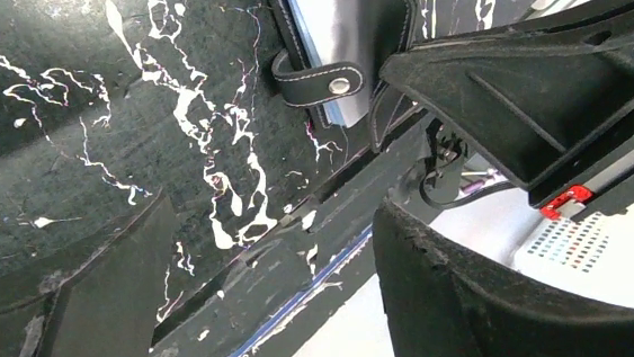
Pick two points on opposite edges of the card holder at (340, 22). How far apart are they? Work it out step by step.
Real size ≈ 5.8 cm
Endpoints: (279, 29), (414, 14)
Size in the image = √((414 - 279)² + (29 - 14)²) = 136 px
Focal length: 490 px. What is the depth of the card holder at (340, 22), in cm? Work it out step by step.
Distance = focal length × real size / size in the image = 490 × 5.8 / 136 = 20.9 cm
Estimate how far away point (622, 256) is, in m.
0.67
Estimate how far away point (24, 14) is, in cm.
15.4
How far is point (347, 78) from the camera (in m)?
0.22
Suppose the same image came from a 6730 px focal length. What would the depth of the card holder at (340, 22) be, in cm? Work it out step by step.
Distance = focal length × real size / size in the image = 6730 × 5.8 / 136 = 287.0 cm
